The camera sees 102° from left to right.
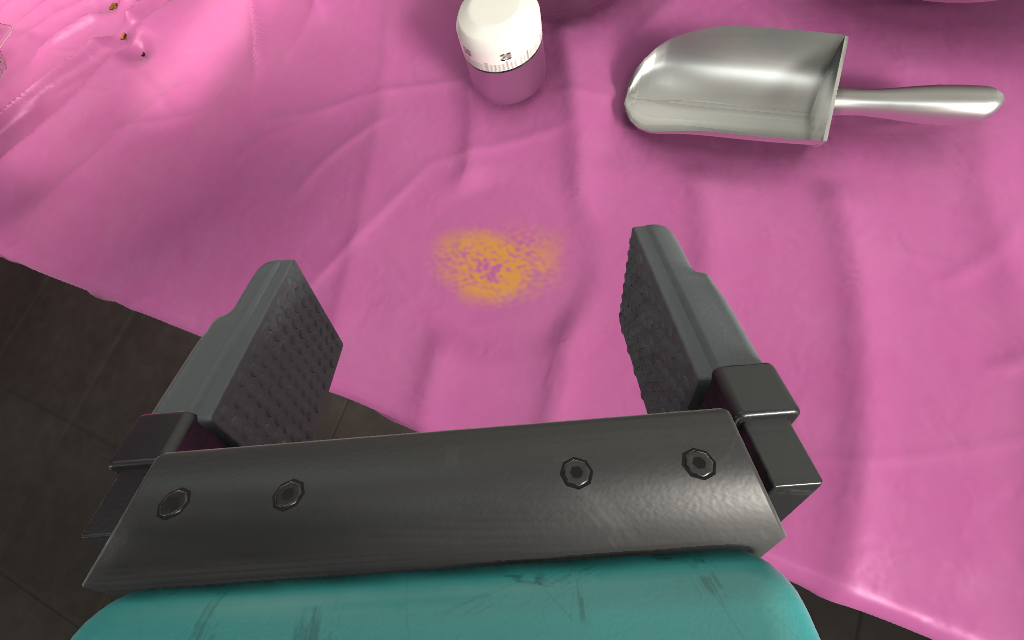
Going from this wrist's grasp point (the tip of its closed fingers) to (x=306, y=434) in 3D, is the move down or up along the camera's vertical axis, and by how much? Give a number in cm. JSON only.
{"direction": "down", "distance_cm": 4.1}

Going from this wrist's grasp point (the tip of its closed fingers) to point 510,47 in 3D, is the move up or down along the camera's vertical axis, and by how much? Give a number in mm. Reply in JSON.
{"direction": "up", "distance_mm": 182}

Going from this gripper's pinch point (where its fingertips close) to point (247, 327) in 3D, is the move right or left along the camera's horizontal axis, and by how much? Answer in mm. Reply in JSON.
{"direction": "left", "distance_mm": 51}

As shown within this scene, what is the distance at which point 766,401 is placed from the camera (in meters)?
0.072

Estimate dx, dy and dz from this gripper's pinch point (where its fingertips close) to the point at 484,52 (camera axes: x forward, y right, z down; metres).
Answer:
(0.166, -0.007, -0.181)

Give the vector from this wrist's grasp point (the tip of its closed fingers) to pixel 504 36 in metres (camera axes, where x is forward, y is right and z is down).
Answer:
(0.158, 0.008, -0.187)

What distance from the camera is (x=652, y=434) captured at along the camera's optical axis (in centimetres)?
6.4

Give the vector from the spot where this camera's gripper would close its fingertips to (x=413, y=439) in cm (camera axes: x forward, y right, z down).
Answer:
(-6.3, -0.3, 2.8)

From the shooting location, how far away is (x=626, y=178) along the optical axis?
12.13 inches

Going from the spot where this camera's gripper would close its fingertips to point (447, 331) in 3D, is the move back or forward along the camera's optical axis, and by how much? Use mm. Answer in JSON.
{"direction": "forward", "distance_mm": 169}

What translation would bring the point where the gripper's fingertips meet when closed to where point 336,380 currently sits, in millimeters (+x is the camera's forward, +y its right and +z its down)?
(172, -114, 53)

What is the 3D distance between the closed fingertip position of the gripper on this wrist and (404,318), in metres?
0.189

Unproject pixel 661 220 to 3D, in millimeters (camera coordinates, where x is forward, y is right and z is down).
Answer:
(295, 106, -70)

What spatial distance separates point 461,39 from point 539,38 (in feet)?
0.187

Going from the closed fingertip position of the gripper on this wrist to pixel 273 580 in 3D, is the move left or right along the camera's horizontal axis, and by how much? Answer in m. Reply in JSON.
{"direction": "left", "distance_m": 0.020}

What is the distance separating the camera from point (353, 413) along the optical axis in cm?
108.5

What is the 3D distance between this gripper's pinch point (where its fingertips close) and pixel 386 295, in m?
0.202

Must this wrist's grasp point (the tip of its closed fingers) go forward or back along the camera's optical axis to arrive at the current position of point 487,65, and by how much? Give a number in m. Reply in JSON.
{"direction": "forward", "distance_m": 0.176}

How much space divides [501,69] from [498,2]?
41 mm

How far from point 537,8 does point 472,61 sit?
57 mm
